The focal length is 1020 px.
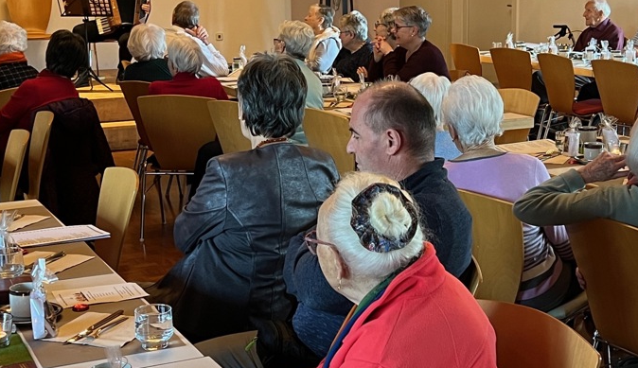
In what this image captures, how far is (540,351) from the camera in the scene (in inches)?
83.6

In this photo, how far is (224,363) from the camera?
9.53 ft

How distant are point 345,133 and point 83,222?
58.6 inches

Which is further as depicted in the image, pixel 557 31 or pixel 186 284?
pixel 557 31

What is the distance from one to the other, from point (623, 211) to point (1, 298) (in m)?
1.78

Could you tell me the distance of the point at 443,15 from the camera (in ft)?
43.8

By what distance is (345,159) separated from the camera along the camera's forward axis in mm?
5552

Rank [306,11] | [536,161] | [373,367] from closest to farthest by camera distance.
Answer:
[373,367], [536,161], [306,11]

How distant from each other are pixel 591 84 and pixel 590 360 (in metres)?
7.33

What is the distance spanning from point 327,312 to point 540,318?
649 millimetres

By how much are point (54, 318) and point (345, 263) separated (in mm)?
903

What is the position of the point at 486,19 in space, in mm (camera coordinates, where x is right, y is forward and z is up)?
(2110, 12828, 2080)

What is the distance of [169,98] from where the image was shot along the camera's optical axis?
235 inches

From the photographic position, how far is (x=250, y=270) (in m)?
3.19

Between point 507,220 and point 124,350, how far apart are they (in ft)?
4.71

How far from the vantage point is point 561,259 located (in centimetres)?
366

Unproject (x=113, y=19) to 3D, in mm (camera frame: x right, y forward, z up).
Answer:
(-2060, 10237, 1649)

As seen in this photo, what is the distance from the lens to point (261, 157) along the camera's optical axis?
3152 mm

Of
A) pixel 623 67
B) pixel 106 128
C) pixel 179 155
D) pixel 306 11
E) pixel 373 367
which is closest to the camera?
pixel 373 367

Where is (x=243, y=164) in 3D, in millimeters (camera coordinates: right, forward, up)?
(-230, 3122, 61)

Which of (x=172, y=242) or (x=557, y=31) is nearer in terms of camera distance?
(x=172, y=242)

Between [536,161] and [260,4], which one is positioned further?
[260,4]

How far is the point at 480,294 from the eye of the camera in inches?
137
